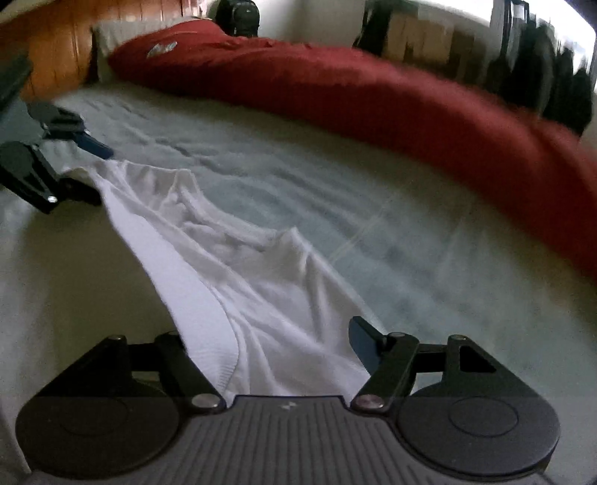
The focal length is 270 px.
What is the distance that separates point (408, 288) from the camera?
0.191 meters

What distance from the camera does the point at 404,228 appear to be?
9.24 inches

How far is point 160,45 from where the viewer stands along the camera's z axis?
0.648m

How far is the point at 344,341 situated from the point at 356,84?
14.74 inches

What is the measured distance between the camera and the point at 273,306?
6.87 inches

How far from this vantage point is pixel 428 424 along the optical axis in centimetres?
4.5

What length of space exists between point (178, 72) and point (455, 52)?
4.243 ft

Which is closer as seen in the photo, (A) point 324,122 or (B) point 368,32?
(A) point 324,122

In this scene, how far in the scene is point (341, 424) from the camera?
0.050m

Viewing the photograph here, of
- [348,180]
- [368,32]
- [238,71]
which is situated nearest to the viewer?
[348,180]

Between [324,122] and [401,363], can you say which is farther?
[324,122]

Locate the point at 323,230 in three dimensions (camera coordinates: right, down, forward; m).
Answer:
(0.029, -0.021, 0.226)

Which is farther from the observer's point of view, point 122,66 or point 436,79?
point 122,66

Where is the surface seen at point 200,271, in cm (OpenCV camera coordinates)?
(-6.1, 1.1, 18.8)

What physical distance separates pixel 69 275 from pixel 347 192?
25.7cm

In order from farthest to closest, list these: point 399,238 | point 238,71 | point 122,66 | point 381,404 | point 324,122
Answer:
1. point 122,66
2. point 238,71
3. point 324,122
4. point 399,238
5. point 381,404

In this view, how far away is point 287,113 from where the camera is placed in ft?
1.408

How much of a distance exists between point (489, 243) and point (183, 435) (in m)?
0.302

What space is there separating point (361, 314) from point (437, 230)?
0.431 ft

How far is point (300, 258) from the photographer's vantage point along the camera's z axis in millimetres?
198

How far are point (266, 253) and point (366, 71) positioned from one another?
13.95 inches

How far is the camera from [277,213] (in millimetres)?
236

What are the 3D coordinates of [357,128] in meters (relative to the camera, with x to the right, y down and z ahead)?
(0.105, -0.194, 0.383)
